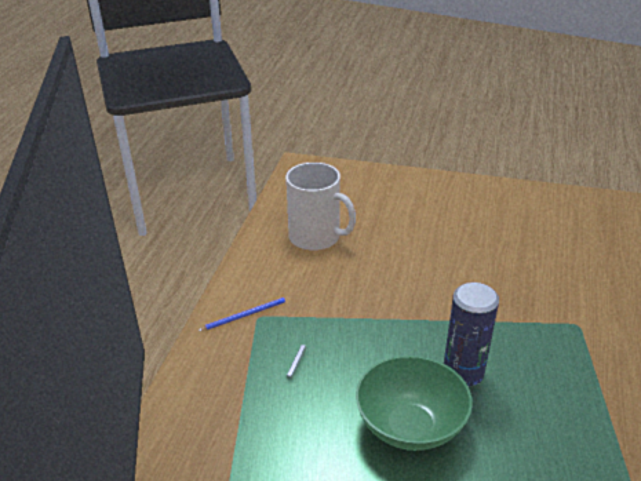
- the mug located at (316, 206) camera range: 1102 millimetres
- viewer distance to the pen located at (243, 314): 1020 millimetres
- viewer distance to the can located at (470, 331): 853 millimetres
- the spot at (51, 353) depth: 429 millimetres
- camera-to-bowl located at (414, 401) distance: 889 millimetres
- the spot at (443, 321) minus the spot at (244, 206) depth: -1532 millimetres
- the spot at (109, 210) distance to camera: 660 millimetres
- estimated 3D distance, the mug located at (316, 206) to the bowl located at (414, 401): 350 millimetres
